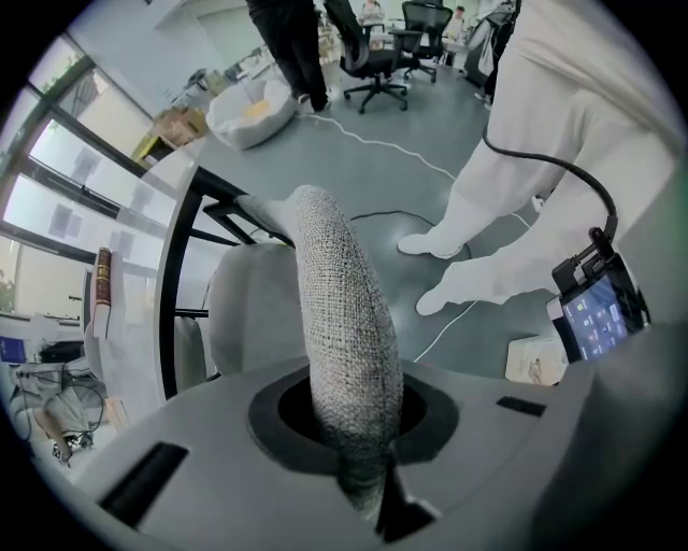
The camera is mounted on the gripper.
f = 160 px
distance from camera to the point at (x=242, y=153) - 123 centimeters
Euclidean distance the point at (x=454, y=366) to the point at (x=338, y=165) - 144 centimeters
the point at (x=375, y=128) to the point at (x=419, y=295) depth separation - 22 centimeters
